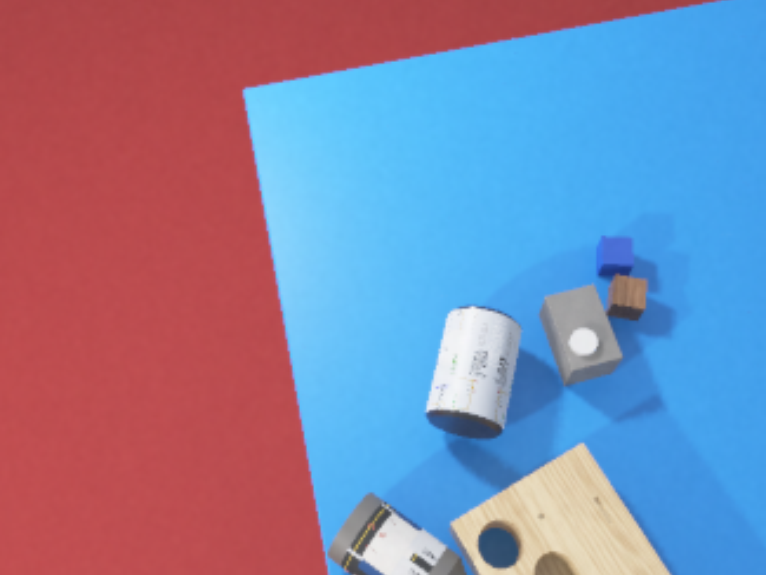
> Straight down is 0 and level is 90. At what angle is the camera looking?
24°
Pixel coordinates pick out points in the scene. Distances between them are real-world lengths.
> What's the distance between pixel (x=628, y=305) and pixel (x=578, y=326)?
6 centimeters
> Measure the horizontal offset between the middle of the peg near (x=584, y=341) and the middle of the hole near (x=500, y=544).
20 centimeters
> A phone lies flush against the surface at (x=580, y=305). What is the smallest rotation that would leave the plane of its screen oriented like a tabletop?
0°
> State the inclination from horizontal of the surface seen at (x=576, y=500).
0°
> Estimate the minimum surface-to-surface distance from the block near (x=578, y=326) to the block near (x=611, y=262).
3 centimeters
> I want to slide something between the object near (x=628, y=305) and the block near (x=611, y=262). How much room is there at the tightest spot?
1 centimeter
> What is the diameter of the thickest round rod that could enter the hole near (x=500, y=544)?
4 centimeters
